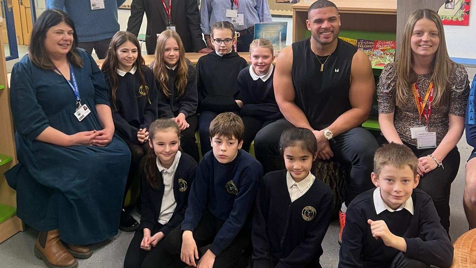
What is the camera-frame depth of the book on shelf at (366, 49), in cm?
319.7
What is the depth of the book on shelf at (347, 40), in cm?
326.6
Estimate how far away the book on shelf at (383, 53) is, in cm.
310.2
